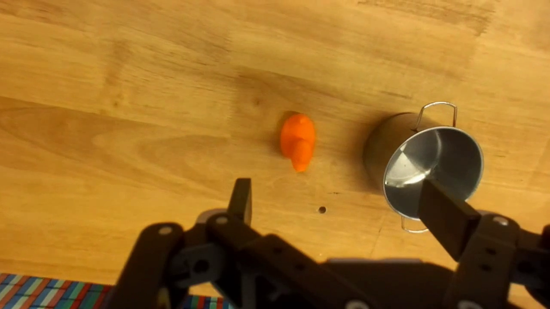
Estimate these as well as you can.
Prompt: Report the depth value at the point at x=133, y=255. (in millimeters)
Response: 95 mm.

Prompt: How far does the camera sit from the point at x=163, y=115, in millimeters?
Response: It's roughly 323 mm from the lens.

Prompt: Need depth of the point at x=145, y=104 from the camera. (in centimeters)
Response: The camera is 31.8 cm from the point at x=145, y=104.

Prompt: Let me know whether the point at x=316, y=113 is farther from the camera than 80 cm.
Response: no

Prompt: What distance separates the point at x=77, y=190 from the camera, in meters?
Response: The camera is 0.348 m from the point at x=77, y=190.

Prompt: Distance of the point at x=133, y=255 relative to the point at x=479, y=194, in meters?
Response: 0.404 m

